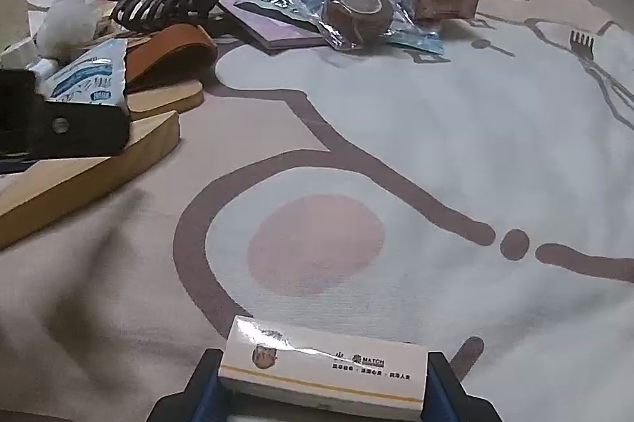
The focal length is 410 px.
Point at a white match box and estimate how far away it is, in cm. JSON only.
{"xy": [280, 362], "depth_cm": 10.1}
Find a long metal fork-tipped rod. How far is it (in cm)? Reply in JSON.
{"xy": [583, 43], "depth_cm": 28.3}
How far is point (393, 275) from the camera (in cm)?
13.3
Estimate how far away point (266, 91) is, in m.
0.20
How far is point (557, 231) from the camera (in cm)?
14.7
